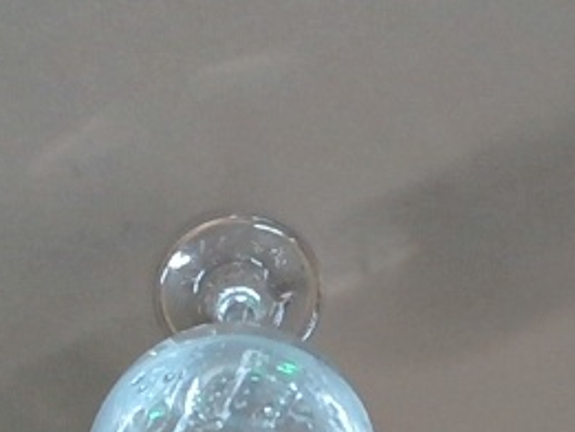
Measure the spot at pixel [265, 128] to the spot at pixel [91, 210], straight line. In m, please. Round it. 0.08 meters
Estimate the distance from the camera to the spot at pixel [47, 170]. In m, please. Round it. 0.35 meters
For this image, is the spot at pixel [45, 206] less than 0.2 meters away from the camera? No
